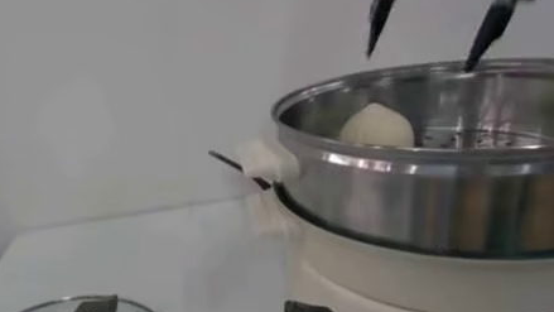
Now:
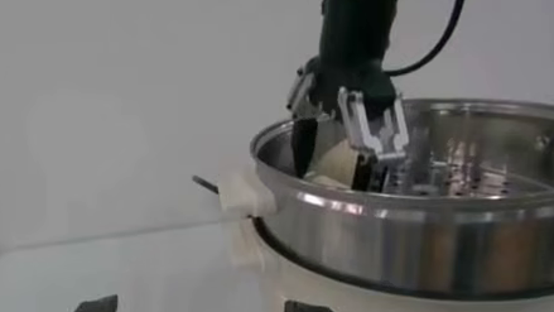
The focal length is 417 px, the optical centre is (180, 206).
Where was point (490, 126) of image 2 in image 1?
[523, 88]
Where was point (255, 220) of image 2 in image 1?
[277, 188]
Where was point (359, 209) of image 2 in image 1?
[387, 166]
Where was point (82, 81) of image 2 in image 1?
[96, 58]
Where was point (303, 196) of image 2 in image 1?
[328, 156]
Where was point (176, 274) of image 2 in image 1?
[193, 251]
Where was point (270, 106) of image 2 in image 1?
[287, 80]
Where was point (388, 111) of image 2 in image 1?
moved
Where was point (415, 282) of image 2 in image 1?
[447, 241]
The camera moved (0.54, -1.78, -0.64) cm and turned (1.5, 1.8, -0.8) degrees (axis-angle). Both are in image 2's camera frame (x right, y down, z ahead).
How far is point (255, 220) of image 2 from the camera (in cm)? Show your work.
Same point in image 1: (277, 188)
Lens distortion: small
With the camera's turn undone = (277, 188) rotated by (-1.5, -1.8, 0.8) degrees = (263, 200)
Parallax in y = 200 - 220 = -20 px
Pixels from centre = 200 - 206 = -6 px
Depth = (focal length * move down - pixels from centre * move ahead) / parallax = (417 * (-1.78) - (-6) * (-0.64)) / (-20) = (-742.26 - 3.84) / (-20) = -746.1 / (-20) = 37.3 cm
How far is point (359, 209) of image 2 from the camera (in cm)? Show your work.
Same point in image 1: (387, 166)
Lens distortion: small
With the camera's turn undone = (387, 166) rotated by (-1.5, -1.8, 0.8) degrees = (371, 180)
Parallax in y = 180 - 209 = -29 px
Pixels from centre = 180 - 206 = -26 px
Depth = (focal length * move down - pixels from centre * move ahead) / parallax = (417 * (-1.78) - (-26) * (-0.64)) / (-29) = (-742.26 - 16.64) / (-29) = -758.9 / (-29) = 26.2 cm
